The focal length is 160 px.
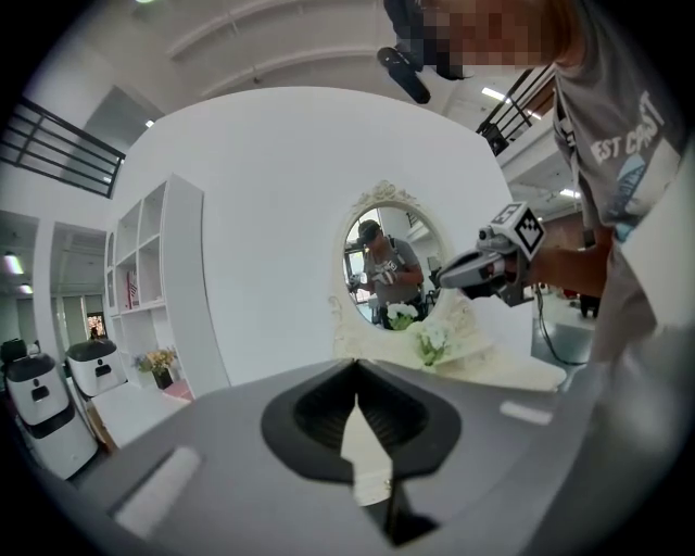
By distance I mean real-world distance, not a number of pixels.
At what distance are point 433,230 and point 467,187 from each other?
0.373 m

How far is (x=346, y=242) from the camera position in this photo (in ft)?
2.215

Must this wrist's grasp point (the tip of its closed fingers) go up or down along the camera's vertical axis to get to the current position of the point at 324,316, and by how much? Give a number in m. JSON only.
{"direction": "down", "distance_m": 0.106}

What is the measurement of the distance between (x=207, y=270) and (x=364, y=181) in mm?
934

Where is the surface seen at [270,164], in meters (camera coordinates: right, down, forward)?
(-0.417, -0.607, 0.715)

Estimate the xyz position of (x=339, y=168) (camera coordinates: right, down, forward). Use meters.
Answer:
(-0.050, -0.523, 0.690)

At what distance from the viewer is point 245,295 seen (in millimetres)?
713

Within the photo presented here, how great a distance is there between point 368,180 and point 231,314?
0.935m

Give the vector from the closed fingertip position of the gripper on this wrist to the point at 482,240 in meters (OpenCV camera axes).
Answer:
(0.233, -0.124, 0.137)

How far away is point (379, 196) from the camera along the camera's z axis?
2.179 feet

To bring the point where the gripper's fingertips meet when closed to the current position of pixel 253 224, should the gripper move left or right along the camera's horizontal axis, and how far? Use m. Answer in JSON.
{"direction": "left", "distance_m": 0.479}

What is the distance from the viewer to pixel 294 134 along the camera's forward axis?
71.1cm

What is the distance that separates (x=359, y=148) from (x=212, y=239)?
36.19 inches

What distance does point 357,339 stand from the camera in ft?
2.173

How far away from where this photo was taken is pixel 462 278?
0.230 m

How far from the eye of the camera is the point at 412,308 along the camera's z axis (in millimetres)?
727

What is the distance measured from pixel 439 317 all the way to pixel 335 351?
497mm

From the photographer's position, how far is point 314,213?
688 millimetres

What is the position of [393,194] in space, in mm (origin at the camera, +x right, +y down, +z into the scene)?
(193, -373, 666)

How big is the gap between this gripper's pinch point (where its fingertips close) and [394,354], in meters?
0.648

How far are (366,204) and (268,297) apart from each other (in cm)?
59.8

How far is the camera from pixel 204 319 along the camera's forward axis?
687mm
